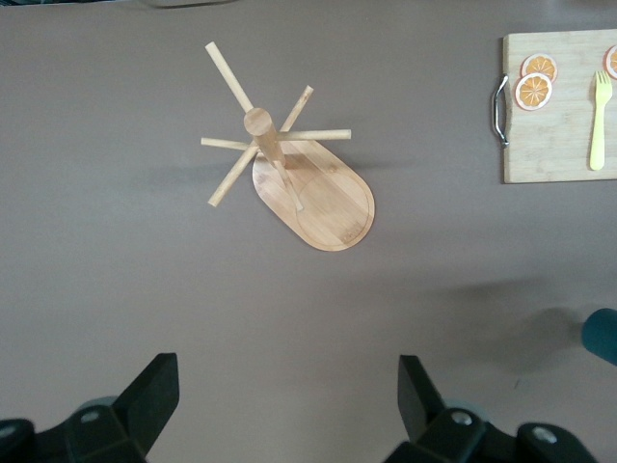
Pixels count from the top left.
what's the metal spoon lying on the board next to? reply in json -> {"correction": "there's no metal spoon on the board, it's a pale yellow-green fork", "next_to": "citrus slices"}
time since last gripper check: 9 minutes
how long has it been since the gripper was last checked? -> it's been 9 minutes since the last gripper check.
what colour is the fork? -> the fork is a pale yellow-green.
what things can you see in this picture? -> there's a wooden rack with pegs, a board with a fork and citrus slices on it, part of a teal object, and two black gripper fingers on a grey surface.
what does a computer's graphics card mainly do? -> it mainly handles rendering images and video so they can be shown on a screen.
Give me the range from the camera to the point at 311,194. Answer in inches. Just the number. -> 24.0
